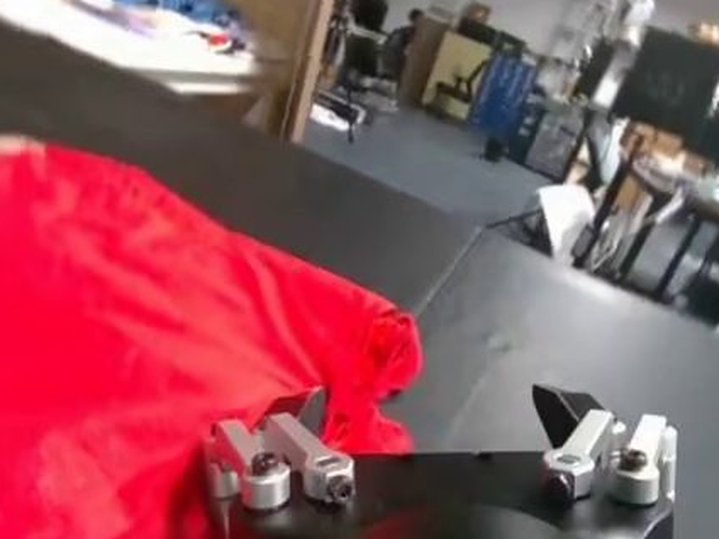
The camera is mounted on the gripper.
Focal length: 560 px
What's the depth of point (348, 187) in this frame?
Approx. 53.7 cm.
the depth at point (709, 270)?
Approx. 339.3 cm.
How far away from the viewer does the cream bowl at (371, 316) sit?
No cream bowl in view.
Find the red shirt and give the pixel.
(61, 338)
